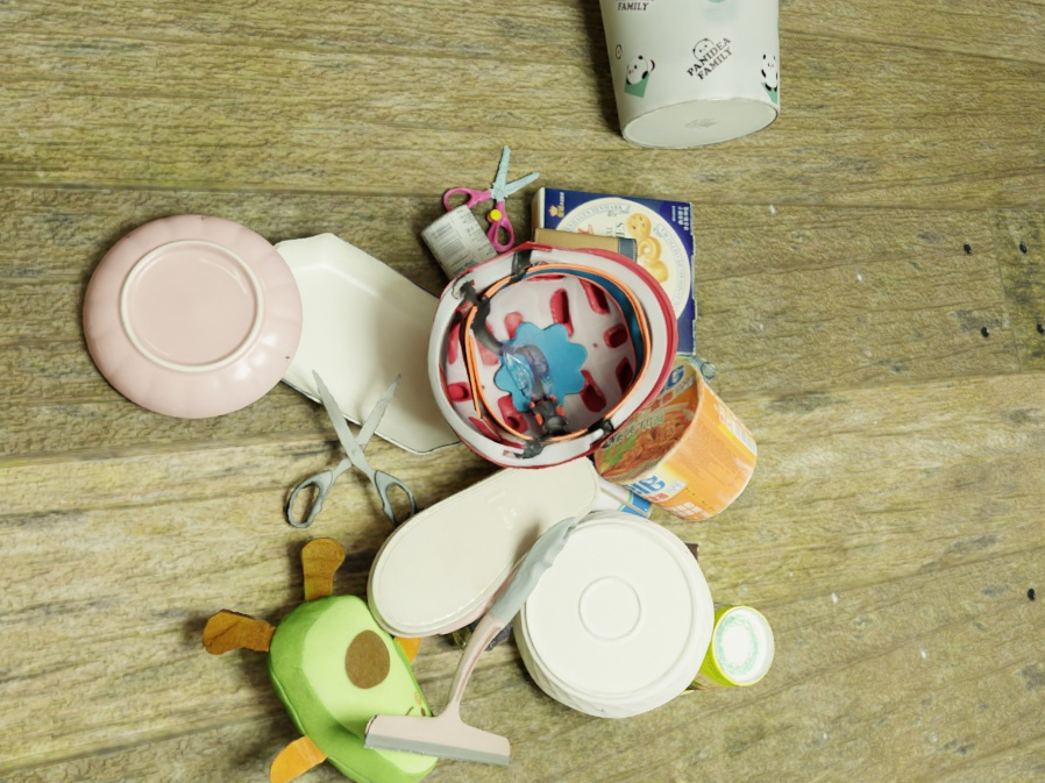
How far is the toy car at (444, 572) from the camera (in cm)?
105.5
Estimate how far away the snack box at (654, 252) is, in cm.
119.0
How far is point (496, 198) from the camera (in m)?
1.169
